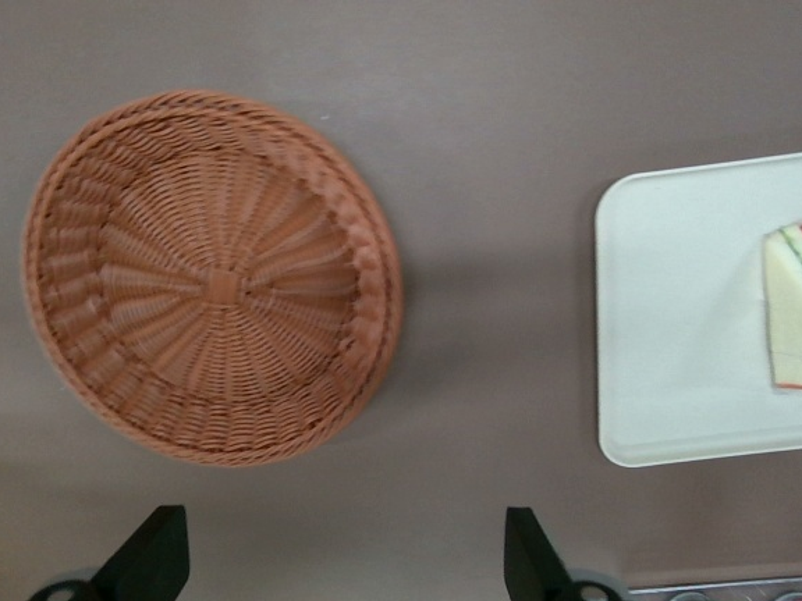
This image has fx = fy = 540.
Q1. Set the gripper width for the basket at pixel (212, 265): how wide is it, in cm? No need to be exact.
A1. ~29 cm.

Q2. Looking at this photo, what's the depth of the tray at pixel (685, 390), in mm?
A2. ~490 mm.

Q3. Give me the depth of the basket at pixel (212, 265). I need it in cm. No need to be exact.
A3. ~45 cm.

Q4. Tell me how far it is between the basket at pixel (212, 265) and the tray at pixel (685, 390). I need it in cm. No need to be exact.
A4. ~43 cm.

